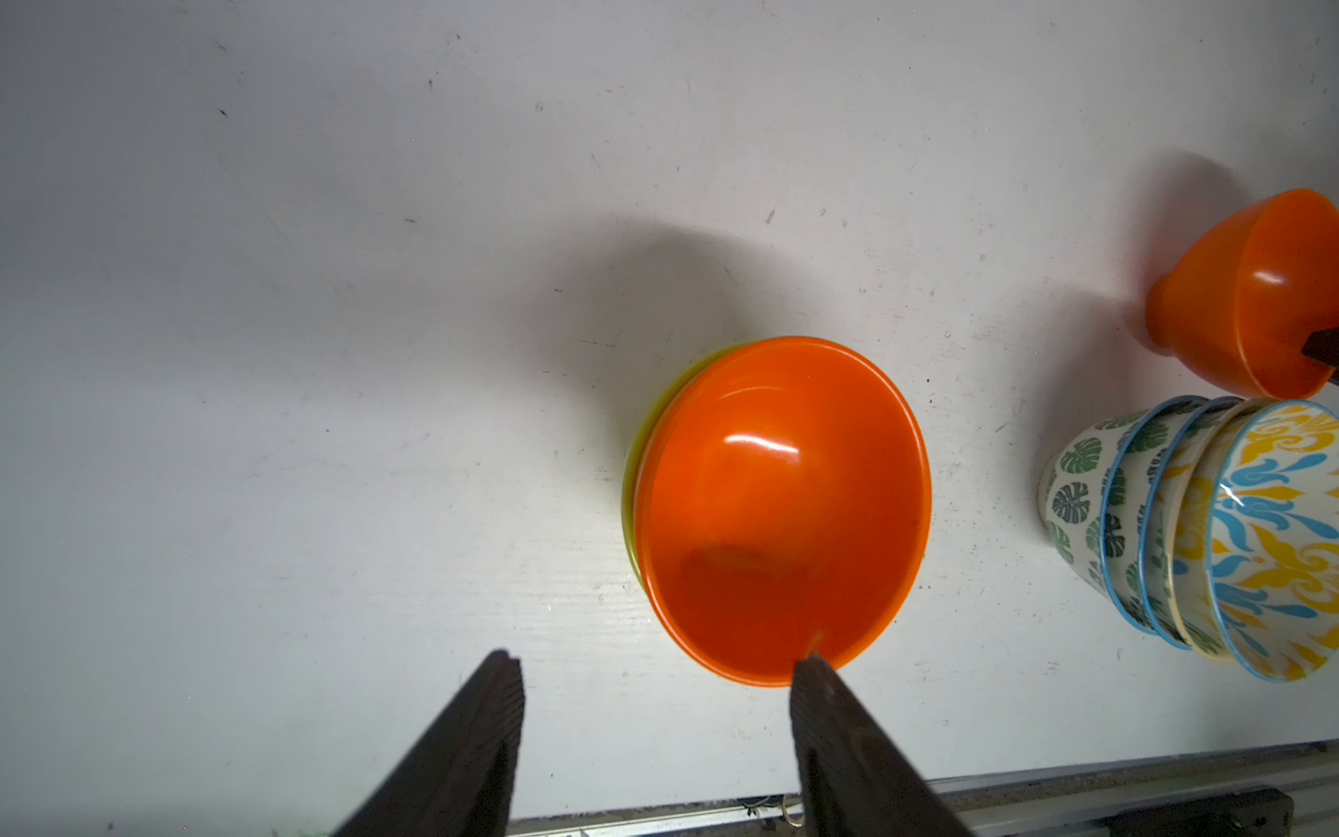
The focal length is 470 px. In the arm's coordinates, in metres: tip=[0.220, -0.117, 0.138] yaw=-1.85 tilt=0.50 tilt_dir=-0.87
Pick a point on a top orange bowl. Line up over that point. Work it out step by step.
Top orange bowl: pixel (783, 475)
Going straight down, the gripper lands at: (582, 510)
Gap right in the picture ≈ 0.084 m
Gap up in the picture ≈ 0.017 m
Picture right, in the arm's axes = (cos(yaw), sin(yaw)) = (cos(-1.85), sin(-1.85)) = (-0.276, -0.961)
Picture up, in the arm's axes = (-sin(yaw), cos(yaw)) = (0.961, -0.276)
Move = gap right × picture right + gap up × picture up = 0.084 × (-0.276, -0.961) + 0.017 × (0.961, -0.276) = (-0.007, -0.085) m
New position = tip + move = (0.220, -0.117) + (-0.007, -0.085) = (0.213, -0.202) m
Distance to move = √((-0.007)² + (-0.085)²) = 0.085 m
Lined up before the move (within 0.02 m)? 0.085 ≥ 0.02, so no
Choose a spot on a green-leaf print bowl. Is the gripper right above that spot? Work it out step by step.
Green-leaf print bowl: pixel (1071, 486)
Going straight down, the gripper lands at: (582, 510)
Gap right in the picture ≈ 0.260 m
Gap up in the picture ≈ 0.001 m
Picture right, in the arm's axes = (cos(yaw), sin(yaw)) = (cos(-1.85), sin(-1.85)) = (-0.276, -0.961)
Picture up, in the arm's axes = (-sin(yaw), cos(yaw)) = (0.961, -0.276)
Move = gap right × picture right + gap up × picture up = 0.260 × (-0.276, -0.961) + 0.001 × (0.961, -0.276) = (-0.071, -0.250) m
New position = tip + move = (0.220, -0.117) + (-0.071, -0.250) = (0.149, -0.367) m
Distance to move = √((-0.071)² + (-0.250)²) = 0.260 m
Lined up (within 0.02 m)? 0.260 ≥ 0.02, so no
